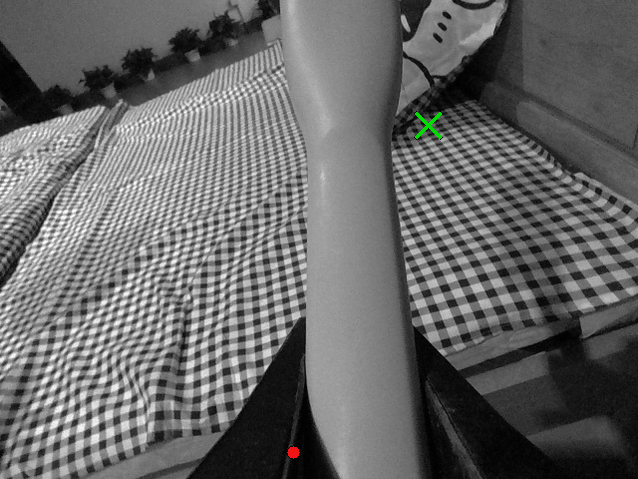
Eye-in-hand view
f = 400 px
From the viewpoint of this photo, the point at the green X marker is 711 mm away.
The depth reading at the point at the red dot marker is 67 mm.
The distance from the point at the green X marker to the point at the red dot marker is 719 mm.
